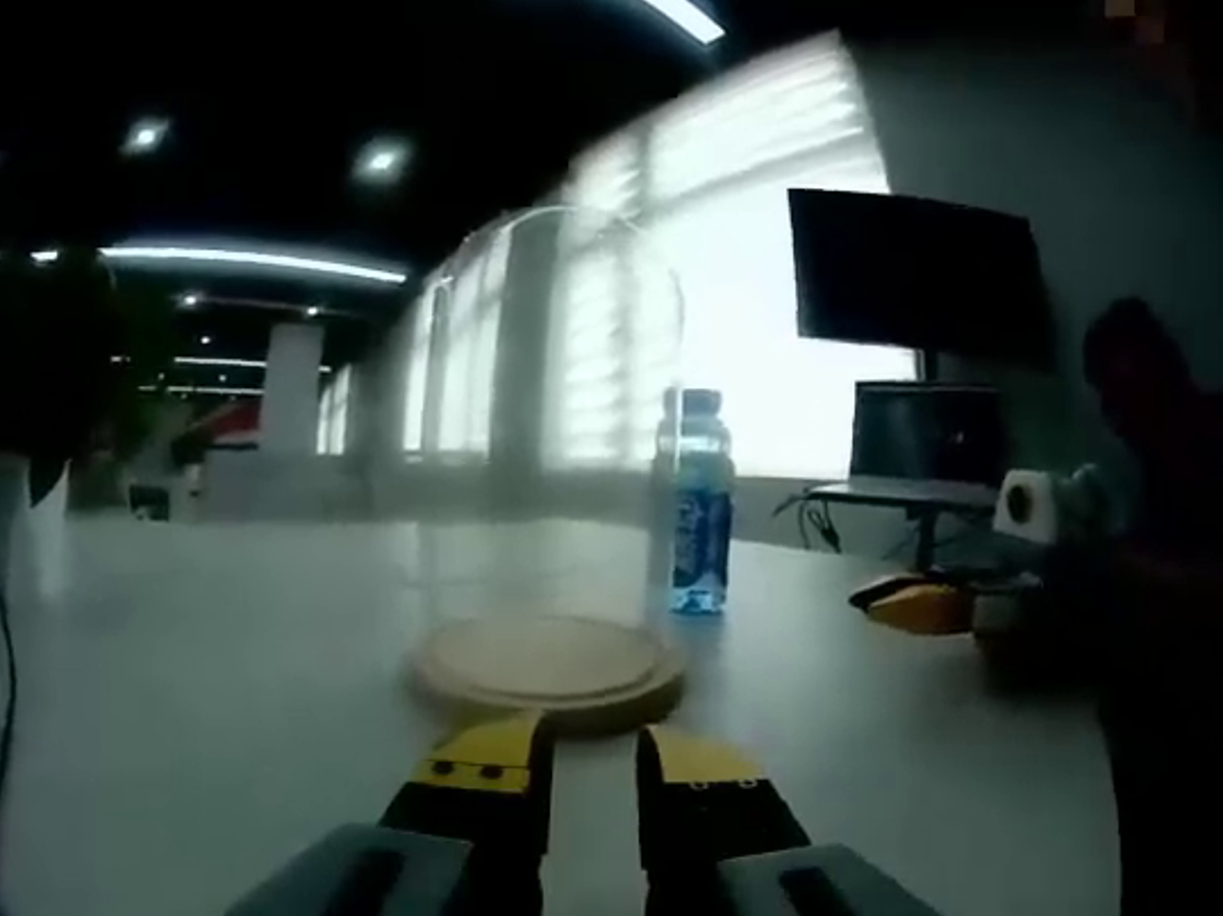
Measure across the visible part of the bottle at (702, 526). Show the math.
Physical span ≈ 21.7 cm
Edge pixels: (699, 615), (707, 390)
Span in the image = √((707 − 699)² + (615 − 390)²) = 225 px
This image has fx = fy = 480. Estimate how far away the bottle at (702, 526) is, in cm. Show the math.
Depth = focal length × physical span / span in the image = 480 × 21.7 / 225 = 46.3 cm
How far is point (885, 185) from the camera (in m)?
1.051
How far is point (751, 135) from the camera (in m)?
1.386
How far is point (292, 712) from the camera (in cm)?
20.5
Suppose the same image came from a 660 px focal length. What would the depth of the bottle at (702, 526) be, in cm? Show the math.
Depth = focal length × physical span / span in the image = 660 × 21.7 / 225 = 63.7 cm
